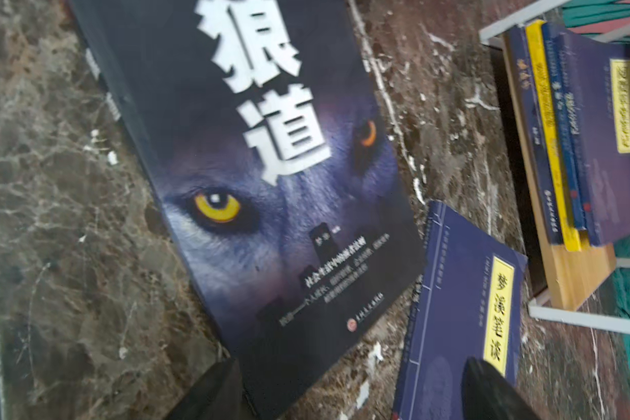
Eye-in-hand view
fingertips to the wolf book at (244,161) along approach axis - 100 millimetres.
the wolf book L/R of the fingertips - Left.
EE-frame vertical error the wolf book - Up: 17 millimetres.
